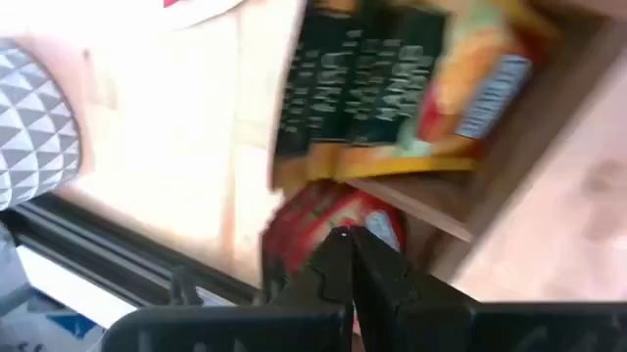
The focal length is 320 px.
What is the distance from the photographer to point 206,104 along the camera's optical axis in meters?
0.192

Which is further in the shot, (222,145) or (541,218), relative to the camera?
(222,145)

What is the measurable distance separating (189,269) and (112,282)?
12.4 centimetres

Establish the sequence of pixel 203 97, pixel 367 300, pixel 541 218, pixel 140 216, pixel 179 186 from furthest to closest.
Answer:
pixel 140 216 > pixel 179 186 > pixel 203 97 > pixel 541 218 > pixel 367 300

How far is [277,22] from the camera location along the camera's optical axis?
15.3 cm

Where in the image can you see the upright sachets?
(372, 89)

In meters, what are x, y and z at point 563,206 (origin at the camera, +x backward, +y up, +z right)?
(-0.139, -0.012, 0.110)

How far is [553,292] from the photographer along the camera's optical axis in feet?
0.519

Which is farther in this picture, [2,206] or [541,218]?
[2,206]

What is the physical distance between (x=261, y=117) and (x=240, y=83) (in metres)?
0.022

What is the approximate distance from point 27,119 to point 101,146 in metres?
0.047

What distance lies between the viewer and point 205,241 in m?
0.253

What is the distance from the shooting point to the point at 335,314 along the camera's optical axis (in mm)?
35

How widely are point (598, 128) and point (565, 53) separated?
3.3cm

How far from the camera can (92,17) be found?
0.197m

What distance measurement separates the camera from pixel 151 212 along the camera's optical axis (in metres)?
0.265

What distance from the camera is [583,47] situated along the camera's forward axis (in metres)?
0.113

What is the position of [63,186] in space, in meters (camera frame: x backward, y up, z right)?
(-0.303, -0.006, -0.245)
